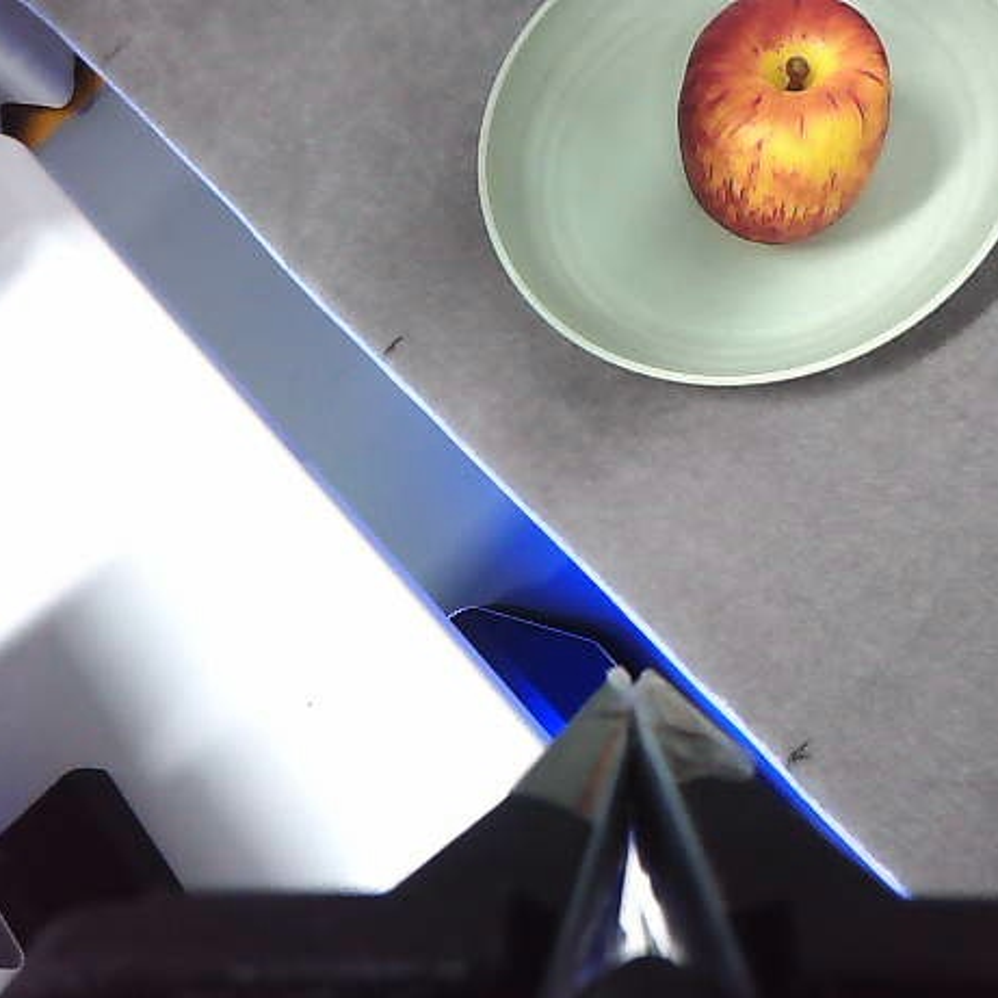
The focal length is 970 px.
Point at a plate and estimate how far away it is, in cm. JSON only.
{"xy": [605, 239], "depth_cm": 37.8}
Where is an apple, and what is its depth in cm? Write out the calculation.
Pixel: (786, 76)
Edges: (678, 121), (886, 121)
Span in the image = 886 - 678 = 208 px
Actual span: about 6.6 cm
Depth = focal length * actual span / span in the image = 970 * 6.6 / 208 = 30.8 cm
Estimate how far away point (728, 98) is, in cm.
30.3
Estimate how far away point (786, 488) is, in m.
0.340
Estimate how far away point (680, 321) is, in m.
0.359
